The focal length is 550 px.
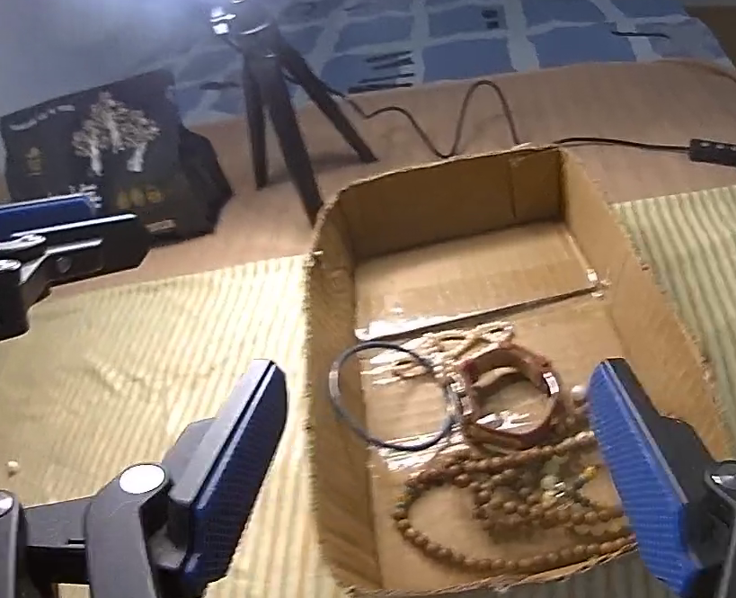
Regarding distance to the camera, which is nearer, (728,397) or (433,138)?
(728,397)

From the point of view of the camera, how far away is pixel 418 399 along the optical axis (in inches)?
12.32

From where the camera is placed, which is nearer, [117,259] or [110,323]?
[117,259]

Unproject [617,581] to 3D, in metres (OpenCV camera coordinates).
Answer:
(0.111, 0.137, 0.217)

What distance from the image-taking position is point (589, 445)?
0.258 meters

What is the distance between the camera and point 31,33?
70.6 centimetres

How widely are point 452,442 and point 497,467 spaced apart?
1.39 inches

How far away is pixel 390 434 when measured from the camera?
303 millimetres

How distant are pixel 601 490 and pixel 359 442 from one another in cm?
12.7

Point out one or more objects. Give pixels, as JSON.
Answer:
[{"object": "thin black ring", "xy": [391, 397]}, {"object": "open cardboard box", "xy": [639, 254]}, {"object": "brown bracelet", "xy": [507, 403]}]

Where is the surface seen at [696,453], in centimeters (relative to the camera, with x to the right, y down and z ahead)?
(5.4, 2.8, 7.9)

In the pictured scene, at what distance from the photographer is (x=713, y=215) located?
1.117ft

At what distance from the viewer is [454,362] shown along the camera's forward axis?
32.0 cm

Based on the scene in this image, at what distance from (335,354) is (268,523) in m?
0.104

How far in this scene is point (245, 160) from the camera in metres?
0.561

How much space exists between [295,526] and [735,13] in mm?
1777

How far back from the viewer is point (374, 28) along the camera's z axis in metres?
0.784

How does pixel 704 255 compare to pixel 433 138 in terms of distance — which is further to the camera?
pixel 433 138
